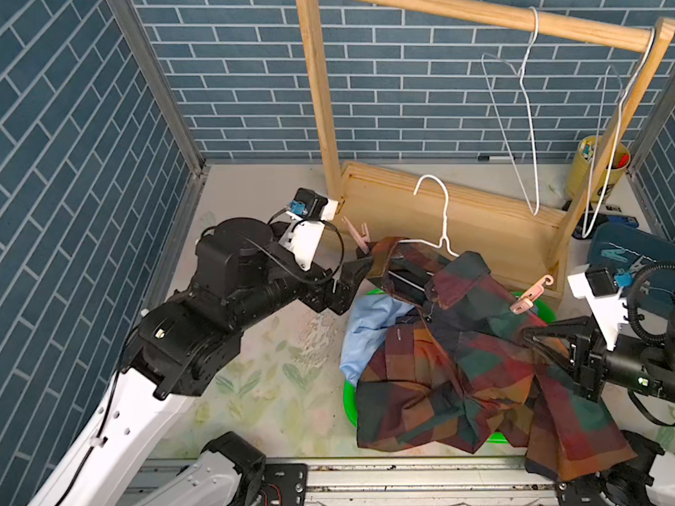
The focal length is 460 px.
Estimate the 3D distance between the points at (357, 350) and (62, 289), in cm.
50.7
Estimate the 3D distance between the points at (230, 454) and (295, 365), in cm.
23.9
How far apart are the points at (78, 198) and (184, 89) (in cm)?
39.5
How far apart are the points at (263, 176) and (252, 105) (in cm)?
19.2
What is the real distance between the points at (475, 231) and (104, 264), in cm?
78.5
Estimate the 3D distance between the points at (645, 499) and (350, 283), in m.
0.527
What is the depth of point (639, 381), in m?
0.493
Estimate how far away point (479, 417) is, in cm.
68.0
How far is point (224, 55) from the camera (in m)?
1.031
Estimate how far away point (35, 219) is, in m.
0.710
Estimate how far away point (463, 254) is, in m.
0.621
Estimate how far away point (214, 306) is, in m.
0.462
